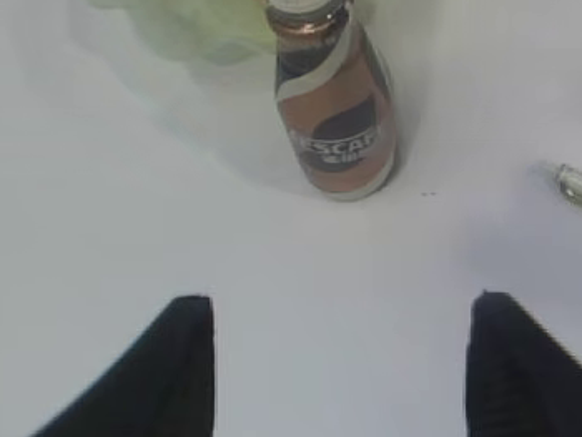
1. Estimate the distance between the camera and the coffee bottle at column 331, row 82. Give it in centimetres.
About 35.4 centimeters
2. Estimate the distance between the camera and the surface at column 318, row 331. Give it in centimetres.
About 41.9 centimeters
3. Estimate the distance between the camera and the surface at column 316, row 178. Give it in centimetres.
About 43.0 centimeters
4. Estimate the distance between the camera and the surface at column 15, row 203. Give it in centimetres.
About 49.3 centimeters
5. Estimate the distance between the camera and the surface at column 148, row 127. Give it in centimetres.
About 49.7 centimeters
6. Estimate the distance between the camera and the surface at column 369, row 339. Give it in centimetres.
About 41.1 centimeters
